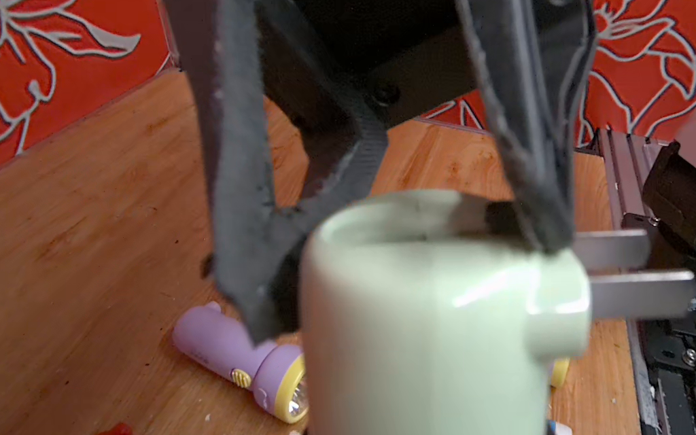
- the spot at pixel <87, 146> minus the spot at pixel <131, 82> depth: -13.4 centimetres
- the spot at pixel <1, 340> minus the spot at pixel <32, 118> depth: -22.2 centimetres
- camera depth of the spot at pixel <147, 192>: 57.5 centimetres
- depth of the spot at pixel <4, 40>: 60.1 centimetres
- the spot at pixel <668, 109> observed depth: 61.8 centimetres
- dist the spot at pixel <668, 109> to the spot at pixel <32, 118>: 88.6 centimetres
